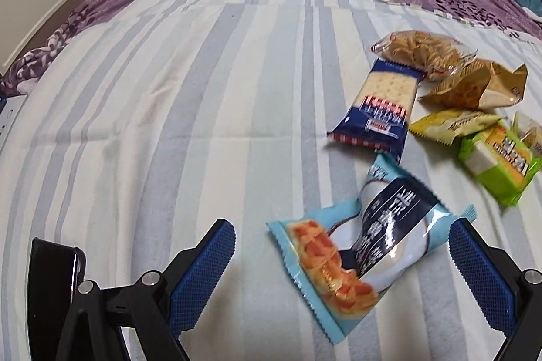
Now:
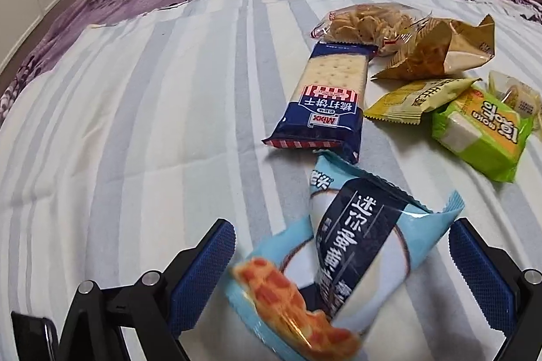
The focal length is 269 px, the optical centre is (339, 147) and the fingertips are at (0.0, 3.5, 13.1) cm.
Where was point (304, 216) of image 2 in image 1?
[350, 199]
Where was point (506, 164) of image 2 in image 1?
[512, 191]
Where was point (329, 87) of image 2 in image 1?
[385, 100]
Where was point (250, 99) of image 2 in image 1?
[315, 96]
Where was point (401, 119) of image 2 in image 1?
[437, 138]
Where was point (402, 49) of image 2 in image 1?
[448, 80]
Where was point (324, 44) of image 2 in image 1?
[383, 61]
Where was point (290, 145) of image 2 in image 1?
[347, 141]
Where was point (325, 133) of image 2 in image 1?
[377, 137]
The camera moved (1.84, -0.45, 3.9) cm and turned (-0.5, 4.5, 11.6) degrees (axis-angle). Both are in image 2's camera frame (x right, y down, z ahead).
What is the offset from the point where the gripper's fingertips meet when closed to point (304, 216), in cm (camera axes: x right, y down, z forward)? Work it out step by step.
In image 1: (350, 199)
Lens distortion: small
Without the rotation = (350, 199) rotated by (0.5, -4.5, -11.6) degrees = (339, 195)
Disparity in x = 339 − 304 = 35 px
Pixels from centre = 339 − 339 = 0 px
Depth = (focal length × move right − pixels from centre × move ahead) ÷ disparity = (269 × 1.84 − 0 × 3.9) ÷ 35 = (494.96 − 0) ÷ 35 = 494.96 ÷ 35 = 14.1 cm
Right of the camera ≈ -1.9 cm
Down from the camera ≈ 3.8 cm
From the fingertips = (right, down, depth) − fingertips = (-1.9, 3.8, 14.1) − (0.0, 3.5, 13.1) = (-1.9, 0.3, 1.0) cm
If I closed now, would that point be between the fingertips? maybe
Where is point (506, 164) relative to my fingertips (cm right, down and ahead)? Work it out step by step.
In image 1: (512, 191)
Lens distortion: too large to triangulate
Depth by eye ≈ 15.0 cm
Right of the camera ≈ 10.9 cm
Down from the camera ≈ 1.2 cm
From the fingertips = (right, down, depth) − fingertips = (10.9, 1.2, 15.0) − (0.0, 3.5, 13.1) = (10.9, -2.3, 1.9) cm
If I closed now, would that point be between the fingertips? no
